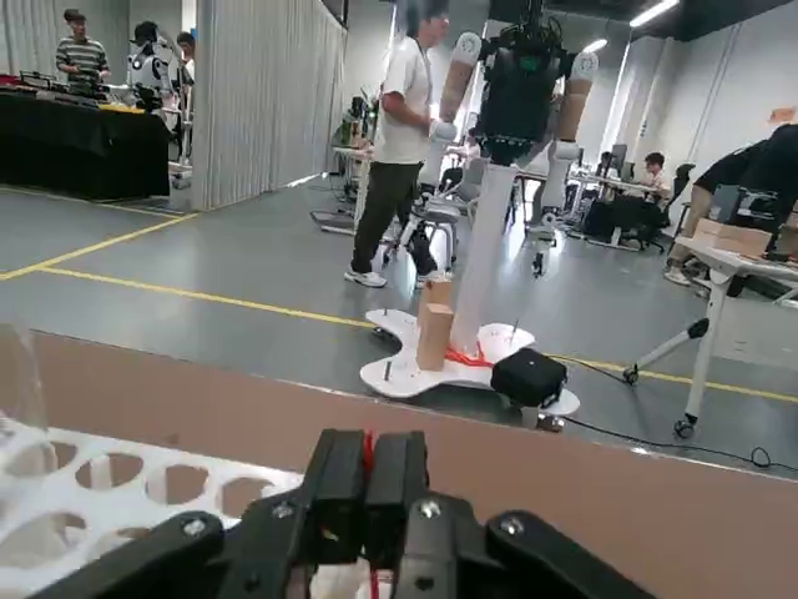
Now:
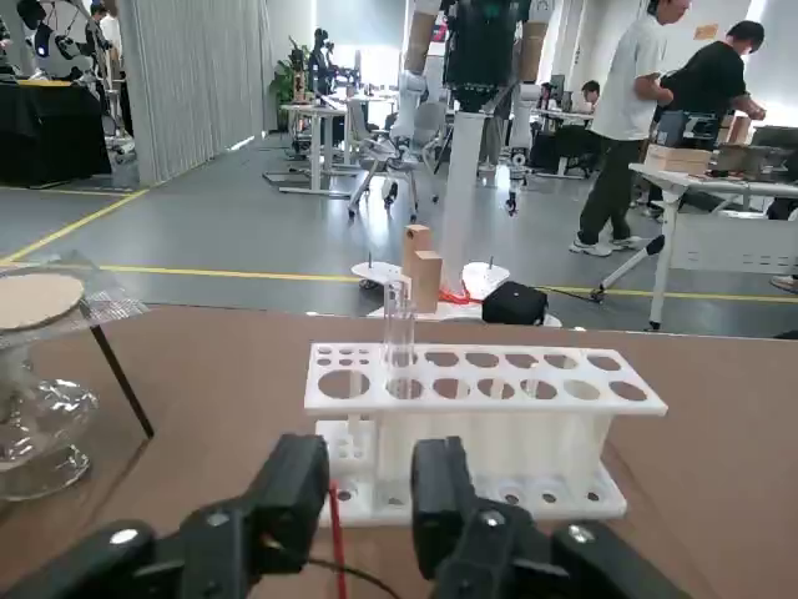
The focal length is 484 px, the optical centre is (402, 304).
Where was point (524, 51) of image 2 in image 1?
[564, 109]
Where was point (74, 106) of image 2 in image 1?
[143, 132]
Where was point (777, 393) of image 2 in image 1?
[774, 575]
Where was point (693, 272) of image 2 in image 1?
[748, 364]
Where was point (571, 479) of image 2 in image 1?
out of view
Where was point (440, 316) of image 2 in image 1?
[445, 376]
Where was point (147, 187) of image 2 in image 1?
[197, 212]
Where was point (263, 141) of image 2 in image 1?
[321, 182]
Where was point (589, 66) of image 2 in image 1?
[655, 139]
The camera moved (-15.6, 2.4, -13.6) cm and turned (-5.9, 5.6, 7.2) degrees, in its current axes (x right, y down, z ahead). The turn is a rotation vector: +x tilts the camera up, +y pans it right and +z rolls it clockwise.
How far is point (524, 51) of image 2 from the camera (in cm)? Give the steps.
In image 1: (564, 109)
Lens distortion: small
With the camera's turn undone = (564, 109) rotated by (5.9, -5.6, -7.2) degrees = (490, 38)
Disparity in x = 490 − 524 = -34 px
Pixels from centre = 490 − 402 = 88 px
Depth = (focal length × move right − pixels from centre × move ahead) ÷ disparity = (484 × (-15.6) − 88 × (-13.6)) ÷ (-34) = (-7550.4 − (-1196.8)) ÷ (-34) = -6353.6 ÷ (-34) = 186.9 cm
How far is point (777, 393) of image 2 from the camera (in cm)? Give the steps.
In image 1: (774, 575)
Lens distortion: small
With the camera's turn undone = (774, 575) rotated by (5.9, -5.6, -7.2) degrees = (714, 458)
Disparity in y = 458 − 393 = 65 px
Pixels from centre = 458 − 304 = 154 px
Depth = (focal length × move down − pixels from centre × move ahead) ÷ disparity = (484 × 2.4 − 154 × (-13.6)) ÷ 65 = (1161.6 − (-2094.4)) ÷ 65 = 3256 ÷ 65 = 50.1 cm
